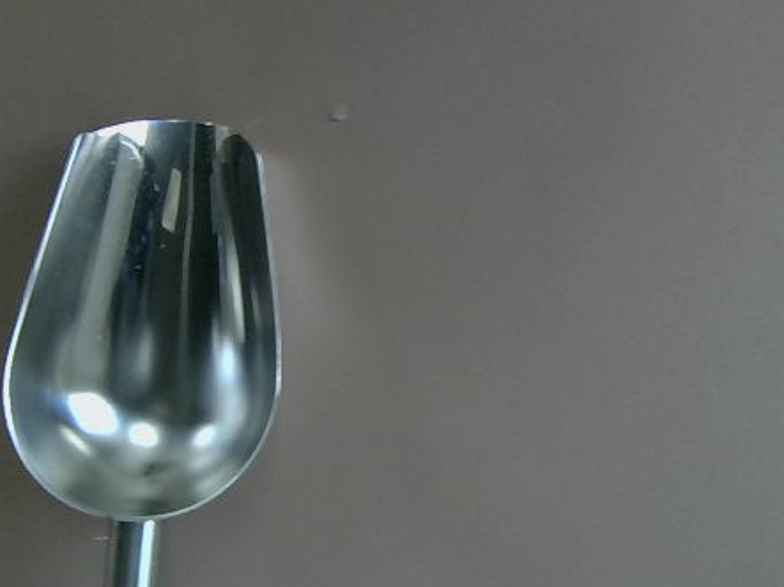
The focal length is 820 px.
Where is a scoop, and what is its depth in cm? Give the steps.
Pixel: (126, 262)
Edges: (4, 384), (254, 455)
Apparent size = √((254 - 4)² + (455 - 384)²) = 260 px
True size ≈ 8.8 cm
Depth = focal length · true size / apparent size = 820 · 8.8 / 260 = 27.8 cm
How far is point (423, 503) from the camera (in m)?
0.318
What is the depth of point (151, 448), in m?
0.282
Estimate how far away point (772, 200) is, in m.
0.303
